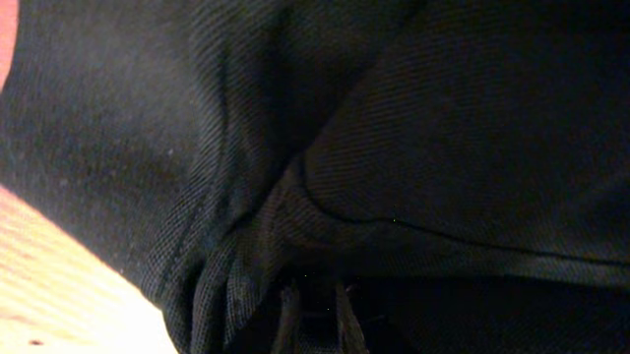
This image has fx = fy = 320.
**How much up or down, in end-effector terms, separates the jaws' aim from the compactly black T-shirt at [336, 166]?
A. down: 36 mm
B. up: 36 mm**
B. up: 36 mm

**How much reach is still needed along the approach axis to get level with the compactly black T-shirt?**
10 mm

